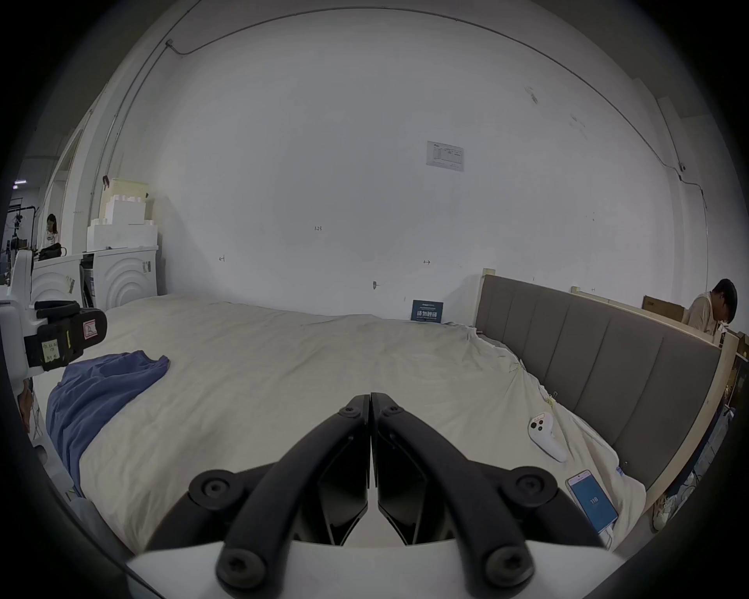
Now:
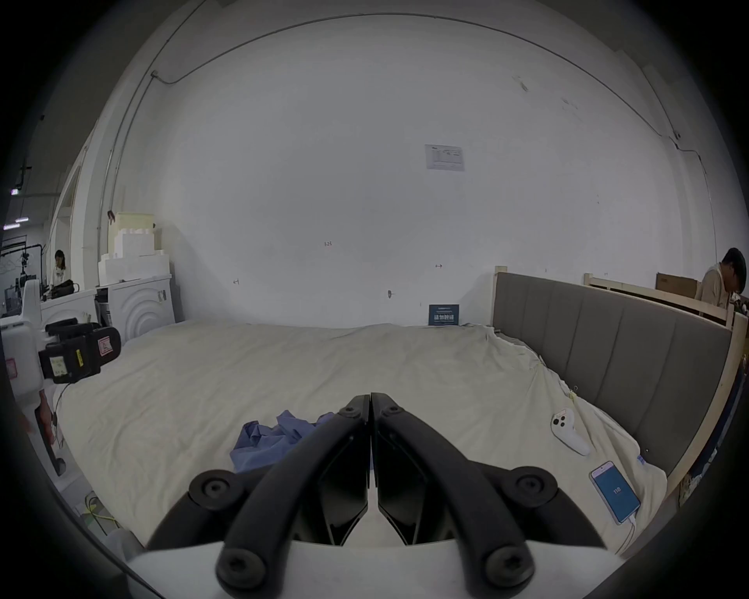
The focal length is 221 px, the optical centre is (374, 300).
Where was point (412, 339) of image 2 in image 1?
[393, 331]
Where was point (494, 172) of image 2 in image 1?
[492, 176]
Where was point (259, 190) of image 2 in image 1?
[255, 169]
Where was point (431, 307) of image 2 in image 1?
[415, 302]
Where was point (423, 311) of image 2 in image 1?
[406, 305]
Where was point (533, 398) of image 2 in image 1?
[511, 400]
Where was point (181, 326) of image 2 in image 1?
[162, 299]
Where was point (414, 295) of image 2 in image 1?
[399, 290]
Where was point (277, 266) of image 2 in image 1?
[264, 246]
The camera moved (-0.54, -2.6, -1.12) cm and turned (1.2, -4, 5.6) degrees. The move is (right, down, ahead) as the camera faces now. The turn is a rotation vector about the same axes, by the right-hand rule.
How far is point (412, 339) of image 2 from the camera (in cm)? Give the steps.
Same point in image 1: (393, 331)
Lens distortion: small
With the camera's turn undone = (393, 331) rotated by (-1.2, 4, -5.6) degrees = (412, 333)
Shift in y = 333 - 339 = -6 px, too small to triangulate
Estimated depth ≈ 98.5 cm
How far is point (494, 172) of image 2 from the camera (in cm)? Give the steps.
Same point in image 1: (492, 176)
Lens distortion: too large to triangulate
Estimated depth ≈ 105.3 cm
